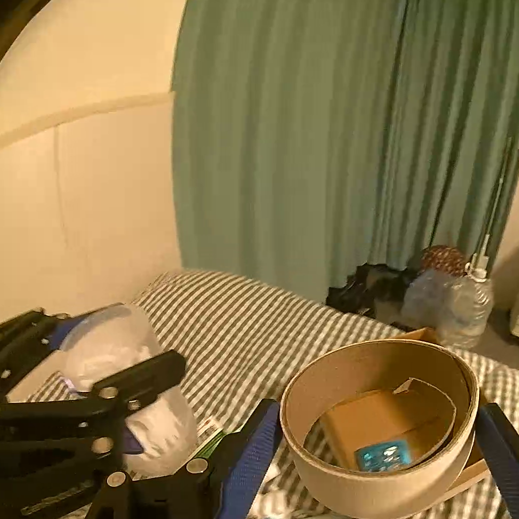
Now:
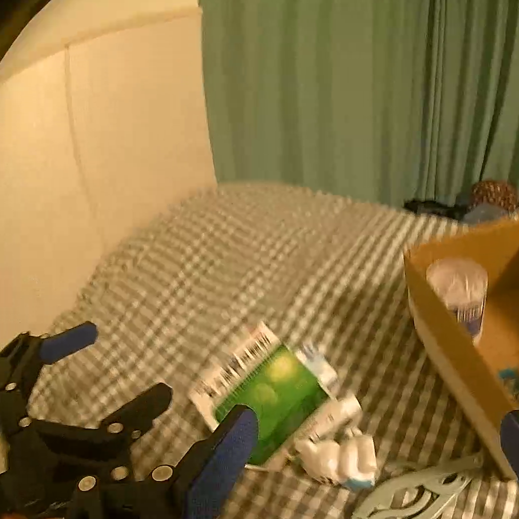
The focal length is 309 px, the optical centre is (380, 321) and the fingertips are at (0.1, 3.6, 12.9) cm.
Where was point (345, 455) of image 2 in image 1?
[265, 502]
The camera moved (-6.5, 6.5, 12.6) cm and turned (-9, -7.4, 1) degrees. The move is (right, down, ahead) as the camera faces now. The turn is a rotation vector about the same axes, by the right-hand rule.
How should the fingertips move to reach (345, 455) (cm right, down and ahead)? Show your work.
Match in image 1: (265, 502)
Lens distortion: too large to triangulate
Depth by eye ~ 21.4 cm
Right of the camera ~ -2.6 cm
Down from the camera ~ 10.0 cm
From the fingertips = (right, down, depth) - fingertips = (-2.6, 10.0, 21.4) - (0.1, 3.6, 12.9) = (-2.7, 6.4, 8.5) cm
Between the fingers? no
